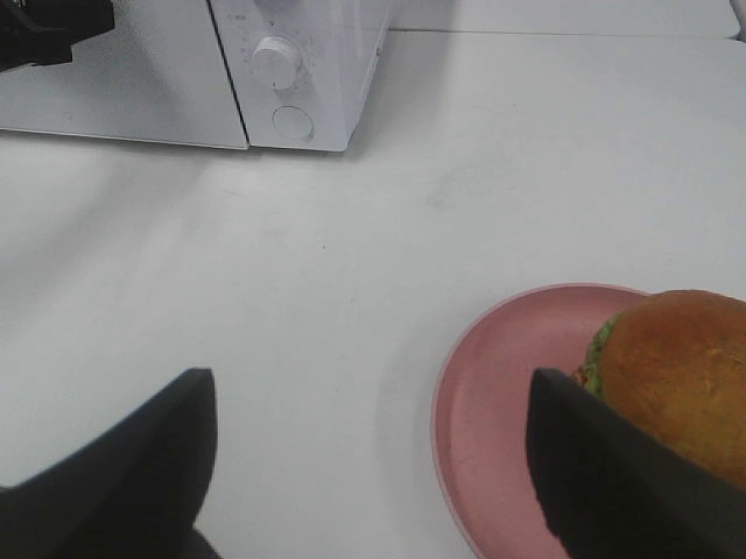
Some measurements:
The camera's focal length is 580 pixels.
is the burger more right than the gripper fingers
Answer yes or no.
Answer:
yes
Looking at this frame, how far are the fingertips from the pink plate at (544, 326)? [m]
Answer:
0.288 metres
